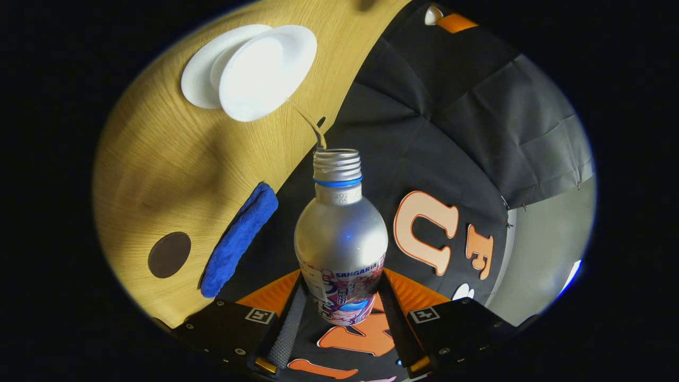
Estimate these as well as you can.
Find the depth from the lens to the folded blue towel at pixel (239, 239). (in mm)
275
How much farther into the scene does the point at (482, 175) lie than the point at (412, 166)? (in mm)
86
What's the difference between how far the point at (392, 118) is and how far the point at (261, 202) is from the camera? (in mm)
217
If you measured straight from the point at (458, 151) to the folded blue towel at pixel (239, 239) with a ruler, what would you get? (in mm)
801
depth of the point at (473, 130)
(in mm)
483
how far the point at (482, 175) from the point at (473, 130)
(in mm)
277
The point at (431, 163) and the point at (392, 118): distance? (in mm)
225
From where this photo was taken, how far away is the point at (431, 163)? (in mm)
533
